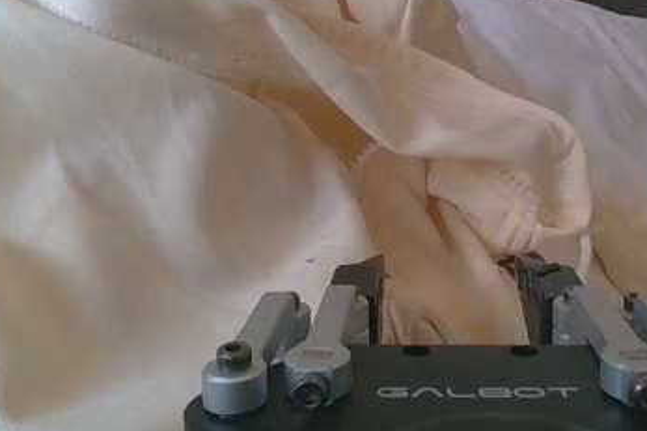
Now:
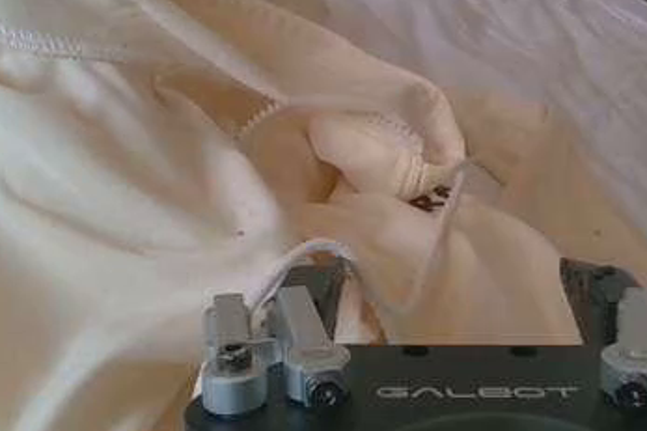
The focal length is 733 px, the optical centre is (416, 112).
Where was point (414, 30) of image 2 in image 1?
[570, 113]
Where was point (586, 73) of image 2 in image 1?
out of view
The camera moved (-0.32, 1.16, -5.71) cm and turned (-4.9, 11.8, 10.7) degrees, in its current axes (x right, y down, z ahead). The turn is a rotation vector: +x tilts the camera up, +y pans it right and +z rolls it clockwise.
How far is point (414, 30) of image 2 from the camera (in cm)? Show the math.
Same point in image 1: (570, 113)
Lens distortion: small
With the camera's turn undone = (570, 113) rotated by (4.9, -11.8, -10.7) degrees = (410, 37)
Disparity in y = 37 - 30 = 7 px, too small to triangulate
Depth by eye: about 63.5 cm
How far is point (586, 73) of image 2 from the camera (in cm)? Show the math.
Same point in image 1: out of view, so can't triangulate
Depth by eye: about 77.8 cm
